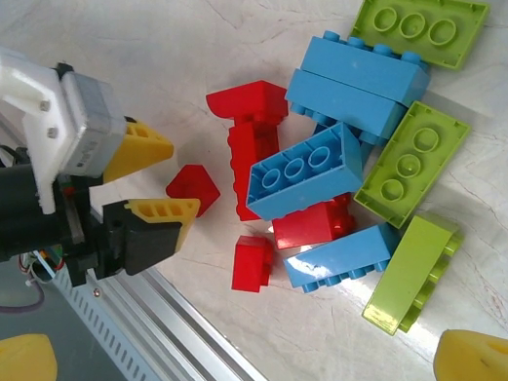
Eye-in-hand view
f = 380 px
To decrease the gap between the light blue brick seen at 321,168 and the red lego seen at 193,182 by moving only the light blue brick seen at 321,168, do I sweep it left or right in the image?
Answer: left
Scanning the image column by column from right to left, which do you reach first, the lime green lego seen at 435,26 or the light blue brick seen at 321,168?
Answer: the lime green lego
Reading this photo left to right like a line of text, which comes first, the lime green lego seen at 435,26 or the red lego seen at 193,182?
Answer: the red lego
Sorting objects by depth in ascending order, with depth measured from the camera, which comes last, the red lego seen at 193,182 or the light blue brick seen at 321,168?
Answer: the red lego
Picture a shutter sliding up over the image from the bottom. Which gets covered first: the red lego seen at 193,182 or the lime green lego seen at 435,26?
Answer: the red lego
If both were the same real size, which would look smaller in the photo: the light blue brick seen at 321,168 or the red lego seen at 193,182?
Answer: the red lego
